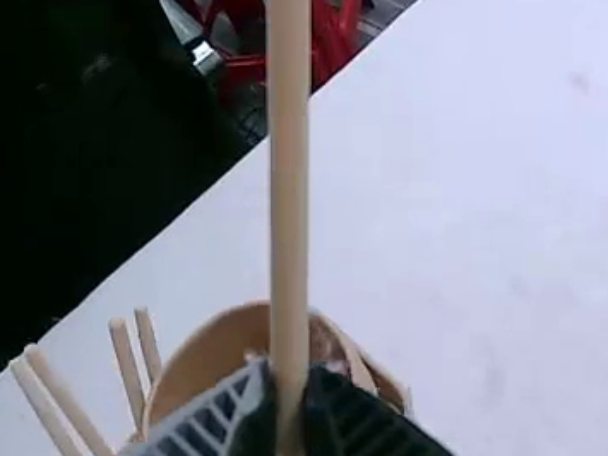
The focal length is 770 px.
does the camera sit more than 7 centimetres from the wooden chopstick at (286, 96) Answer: Yes.
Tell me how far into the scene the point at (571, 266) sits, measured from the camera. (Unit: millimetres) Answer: Approximately 444 millimetres.
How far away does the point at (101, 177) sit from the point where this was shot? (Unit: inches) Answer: Approximately 30.5 inches.
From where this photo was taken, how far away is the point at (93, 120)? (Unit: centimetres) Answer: Approximately 73.0 centimetres.
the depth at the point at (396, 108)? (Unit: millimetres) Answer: Approximately 577 millimetres.
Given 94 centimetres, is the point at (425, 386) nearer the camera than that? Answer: Yes.
